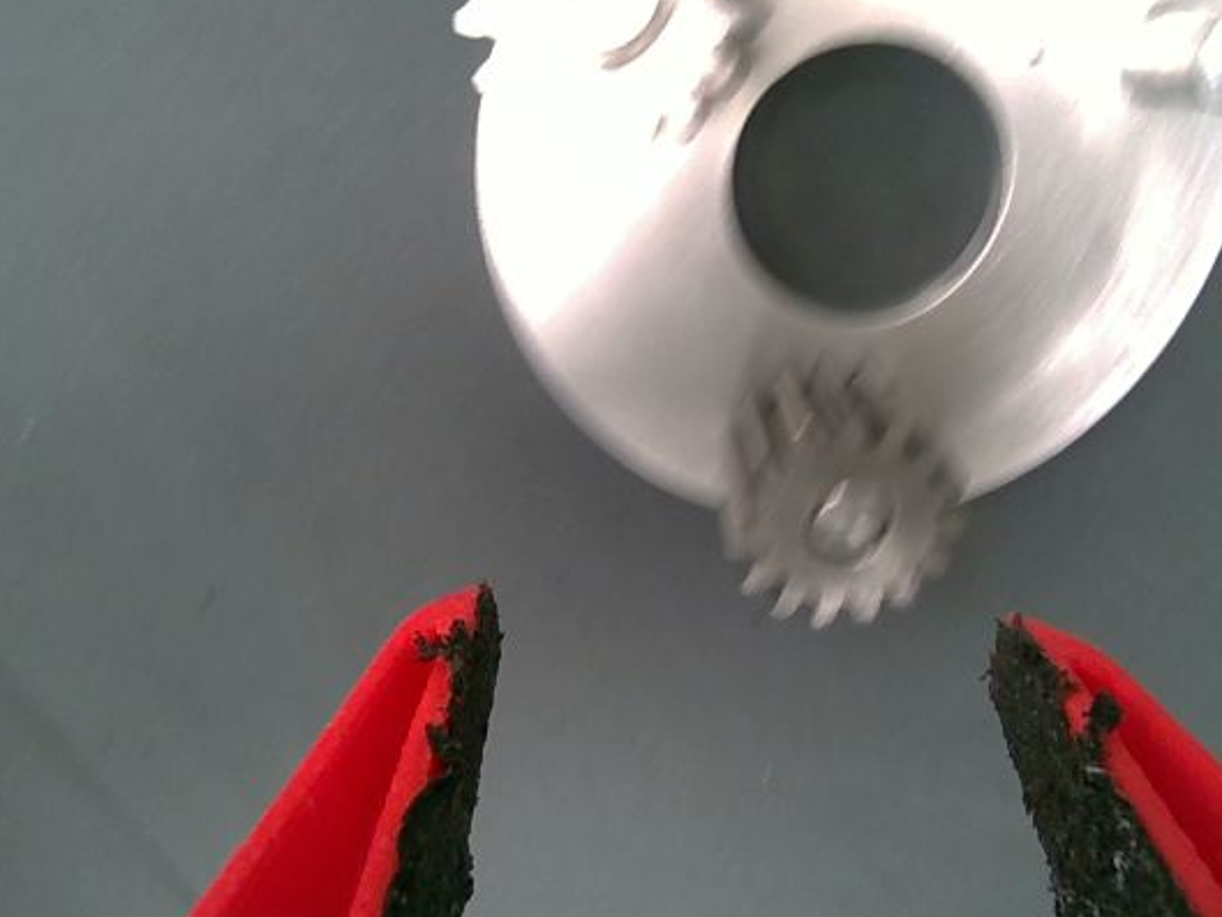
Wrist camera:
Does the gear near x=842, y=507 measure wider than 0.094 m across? no
